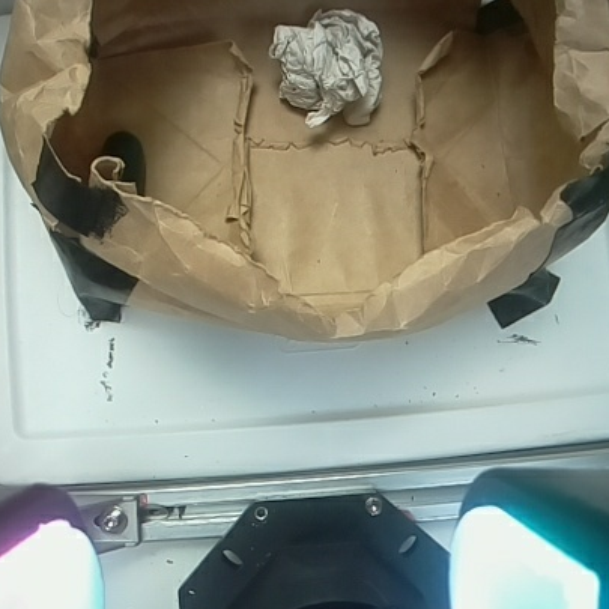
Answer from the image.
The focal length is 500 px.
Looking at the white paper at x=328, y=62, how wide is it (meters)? About 0.056 meters, judging by the image.
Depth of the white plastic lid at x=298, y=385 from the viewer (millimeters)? Depth: 286 millimeters.
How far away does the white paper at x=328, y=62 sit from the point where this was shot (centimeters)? It's about 26.0 centimeters away.
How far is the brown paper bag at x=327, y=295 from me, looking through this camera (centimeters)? That's 28.4 centimeters.
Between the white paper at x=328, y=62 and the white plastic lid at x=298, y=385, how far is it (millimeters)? 177 millimeters
